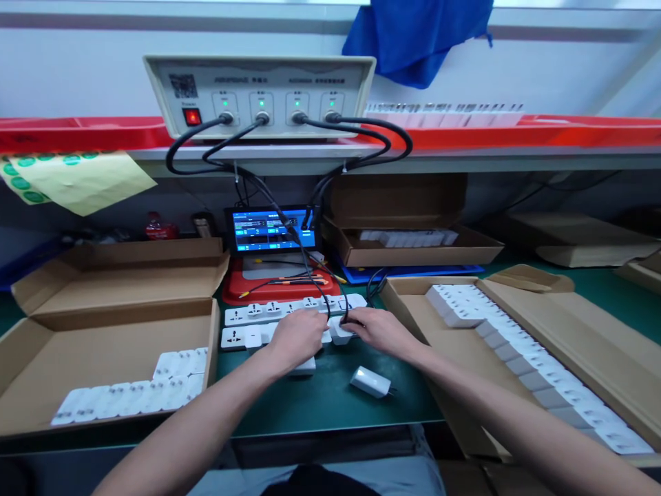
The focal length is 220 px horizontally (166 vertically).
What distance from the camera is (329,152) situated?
377 mm

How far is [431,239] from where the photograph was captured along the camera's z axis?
868 mm

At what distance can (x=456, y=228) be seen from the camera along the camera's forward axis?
89.2cm

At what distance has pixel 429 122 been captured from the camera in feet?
1.55

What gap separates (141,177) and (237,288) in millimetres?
420

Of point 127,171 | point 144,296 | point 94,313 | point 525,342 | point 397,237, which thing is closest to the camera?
point 127,171

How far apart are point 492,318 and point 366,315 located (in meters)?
0.36

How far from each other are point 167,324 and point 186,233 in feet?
1.42

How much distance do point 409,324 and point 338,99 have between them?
577mm

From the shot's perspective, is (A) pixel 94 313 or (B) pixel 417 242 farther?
(B) pixel 417 242

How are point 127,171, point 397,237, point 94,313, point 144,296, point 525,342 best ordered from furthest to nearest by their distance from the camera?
point 397,237 > point 525,342 > point 144,296 > point 94,313 > point 127,171

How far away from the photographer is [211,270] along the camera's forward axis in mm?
588

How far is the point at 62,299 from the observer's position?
0.39 metres

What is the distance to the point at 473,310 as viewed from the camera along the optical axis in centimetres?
61.4

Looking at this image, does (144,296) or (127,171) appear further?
(144,296)

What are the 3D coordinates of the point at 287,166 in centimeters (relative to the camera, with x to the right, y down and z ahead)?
(-7.8, -19.2, 38.3)

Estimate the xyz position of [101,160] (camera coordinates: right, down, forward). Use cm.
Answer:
(-34.2, -17.6, 26.7)

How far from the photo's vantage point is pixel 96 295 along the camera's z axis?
42.5cm

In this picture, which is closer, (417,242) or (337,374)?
(337,374)

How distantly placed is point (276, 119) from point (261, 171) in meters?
0.10

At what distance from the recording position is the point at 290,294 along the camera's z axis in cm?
57.4

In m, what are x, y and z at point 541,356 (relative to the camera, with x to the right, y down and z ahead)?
(0.410, 0.288, 0.536)

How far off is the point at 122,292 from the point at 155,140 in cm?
48.0
